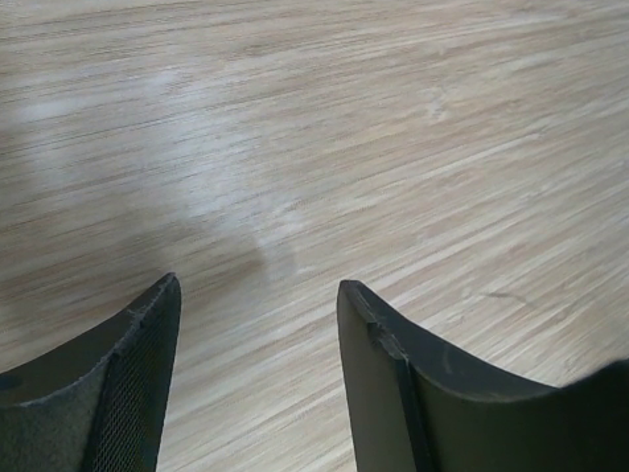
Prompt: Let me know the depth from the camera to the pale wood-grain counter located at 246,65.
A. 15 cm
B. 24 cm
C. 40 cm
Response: A. 15 cm

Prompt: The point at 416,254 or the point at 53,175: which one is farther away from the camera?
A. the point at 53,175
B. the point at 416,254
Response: B. the point at 416,254

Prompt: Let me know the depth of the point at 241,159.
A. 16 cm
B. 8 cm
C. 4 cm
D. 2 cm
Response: A. 16 cm

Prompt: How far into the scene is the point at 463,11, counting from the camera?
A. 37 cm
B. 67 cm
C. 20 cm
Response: C. 20 cm

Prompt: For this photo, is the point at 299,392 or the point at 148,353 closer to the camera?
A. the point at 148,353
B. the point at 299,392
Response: A. the point at 148,353

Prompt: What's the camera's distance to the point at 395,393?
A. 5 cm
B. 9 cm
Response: B. 9 cm

